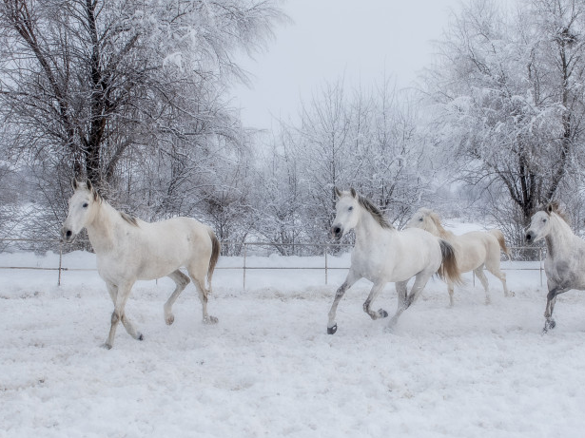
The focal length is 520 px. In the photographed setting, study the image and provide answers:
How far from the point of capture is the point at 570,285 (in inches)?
263

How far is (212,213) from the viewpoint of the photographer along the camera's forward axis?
17155mm

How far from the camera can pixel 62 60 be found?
12.2 m

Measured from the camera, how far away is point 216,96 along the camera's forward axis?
13.4m

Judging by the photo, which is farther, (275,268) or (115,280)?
(275,268)

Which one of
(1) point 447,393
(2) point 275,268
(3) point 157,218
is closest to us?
(1) point 447,393

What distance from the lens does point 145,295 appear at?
32.6 feet

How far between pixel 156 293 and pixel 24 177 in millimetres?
7643

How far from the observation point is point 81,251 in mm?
11369

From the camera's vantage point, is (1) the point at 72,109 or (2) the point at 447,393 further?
(1) the point at 72,109

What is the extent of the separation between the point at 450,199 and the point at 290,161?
6.21 m

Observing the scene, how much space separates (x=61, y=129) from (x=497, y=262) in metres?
9.77

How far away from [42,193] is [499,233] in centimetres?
1211

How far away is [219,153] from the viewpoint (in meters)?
13.9

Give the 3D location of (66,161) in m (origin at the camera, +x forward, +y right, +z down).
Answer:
(12.50, -5.12, -1.34)

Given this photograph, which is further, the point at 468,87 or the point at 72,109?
the point at 468,87

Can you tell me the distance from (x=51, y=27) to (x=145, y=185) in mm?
5080

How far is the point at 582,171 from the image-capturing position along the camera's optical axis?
17.2 metres

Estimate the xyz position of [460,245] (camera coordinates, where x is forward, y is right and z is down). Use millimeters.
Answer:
(9134, 3039, 483)

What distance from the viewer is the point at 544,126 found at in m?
15.5

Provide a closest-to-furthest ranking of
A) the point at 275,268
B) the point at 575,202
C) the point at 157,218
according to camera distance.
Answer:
the point at 275,268 < the point at 157,218 < the point at 575,202

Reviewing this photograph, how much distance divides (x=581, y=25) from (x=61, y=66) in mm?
15907

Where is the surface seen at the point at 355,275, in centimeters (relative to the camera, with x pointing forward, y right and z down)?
(667, 82, 72)
